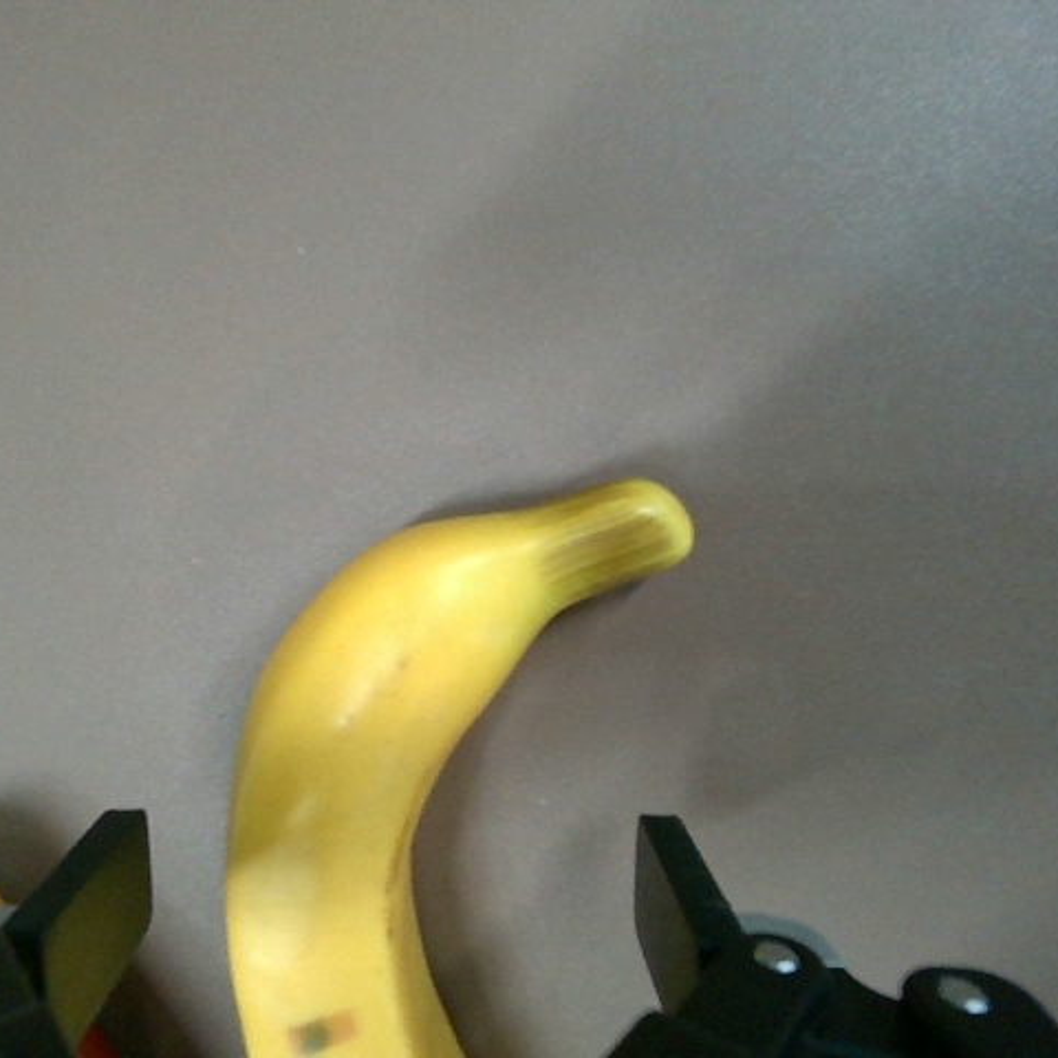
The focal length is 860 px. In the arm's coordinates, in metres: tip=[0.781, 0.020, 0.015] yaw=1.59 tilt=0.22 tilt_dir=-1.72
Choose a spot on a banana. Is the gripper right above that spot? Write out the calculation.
Banana: at (371, 748)
Going straight down, the gripper lands at: (392, 861)
Offset right in the picture ≈ 0.002 m
Offset up in the picture ≈ 0.027 m
Picture right, in the arm's axes = (cos(yaw), sin(yaw)) = (cos(1.59), sin(1.59)) = (-0.019, 1.000)
Picture up, in the arm's axes = (-sin(yaw), cos(yaw)) = (-1.000, -0.019)
Move = offset right × picture right + offset up × picture up = 0.002 × (-0.019, 1.000) + 0.027 × (-1.000, -0.019) = (-0.027, 0.001) m
Target = tip + move = (0.781, 0.020) + (-0.027, 0.001) = (0.754, 0.021) m
Distance to move = √((-0.027)² + 0.001²) = 0.027 m
Lined up (within 0.02 m)? 0.027 ≥ 0.02, so no
